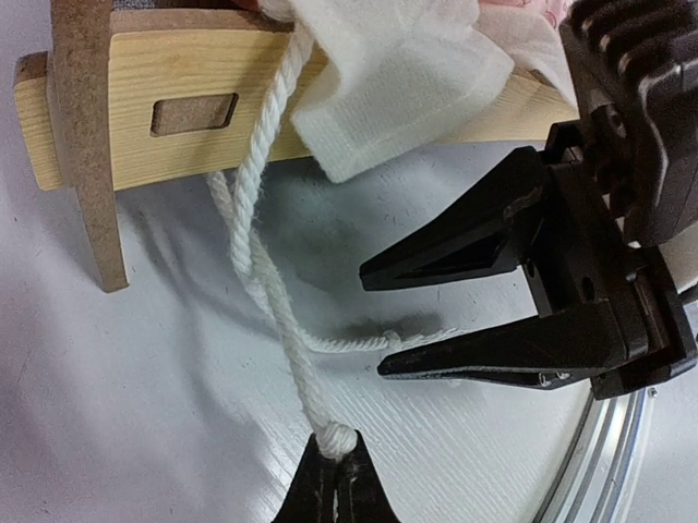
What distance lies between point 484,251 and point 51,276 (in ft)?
0.575

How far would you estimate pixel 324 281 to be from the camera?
167mm

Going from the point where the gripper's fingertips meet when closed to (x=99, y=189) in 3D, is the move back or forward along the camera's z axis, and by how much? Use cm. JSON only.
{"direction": "back", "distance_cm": 2.2}

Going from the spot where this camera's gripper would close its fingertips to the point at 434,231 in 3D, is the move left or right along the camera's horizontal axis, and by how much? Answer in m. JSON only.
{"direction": "right", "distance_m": 0.034}

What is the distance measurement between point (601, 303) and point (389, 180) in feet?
0.486

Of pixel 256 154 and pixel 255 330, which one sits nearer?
pixel 256 154

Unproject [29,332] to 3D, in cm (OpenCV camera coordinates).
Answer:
(-11.1, 2.8, 9.9)

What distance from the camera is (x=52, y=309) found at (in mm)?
107

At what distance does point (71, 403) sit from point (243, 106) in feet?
0.367

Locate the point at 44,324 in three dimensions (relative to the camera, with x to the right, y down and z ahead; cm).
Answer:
(-10.6, 2.5, 10.3)

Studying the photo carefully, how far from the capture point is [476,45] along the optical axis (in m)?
0.117

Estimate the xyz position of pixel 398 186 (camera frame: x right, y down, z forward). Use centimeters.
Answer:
(3.5, -4.1, 21.9)

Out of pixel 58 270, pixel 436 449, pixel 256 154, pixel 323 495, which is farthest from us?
pixel 436 449

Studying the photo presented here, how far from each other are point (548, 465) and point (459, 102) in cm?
21.0

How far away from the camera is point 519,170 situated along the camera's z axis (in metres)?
0.117

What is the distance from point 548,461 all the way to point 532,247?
0.463 ft

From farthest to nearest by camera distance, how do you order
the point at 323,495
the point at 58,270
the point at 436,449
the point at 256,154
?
the point at 436,449 → the point at 58,270 → the point at 256,154 → the point at 323,495

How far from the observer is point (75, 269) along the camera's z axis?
0.386 feet

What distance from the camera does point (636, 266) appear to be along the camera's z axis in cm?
9.0

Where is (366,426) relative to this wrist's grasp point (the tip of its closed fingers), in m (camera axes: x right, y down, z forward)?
(0.012, 0.019, 0.051)

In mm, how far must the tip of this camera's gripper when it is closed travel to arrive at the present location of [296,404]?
46

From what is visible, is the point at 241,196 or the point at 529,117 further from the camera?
the point at 529,117

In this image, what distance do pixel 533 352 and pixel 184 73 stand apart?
116 millimetres

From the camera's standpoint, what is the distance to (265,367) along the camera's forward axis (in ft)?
0.450

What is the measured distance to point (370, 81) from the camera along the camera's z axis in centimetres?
8.7

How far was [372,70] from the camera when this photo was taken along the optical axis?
0.077 meters

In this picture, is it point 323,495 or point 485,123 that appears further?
point 485,123
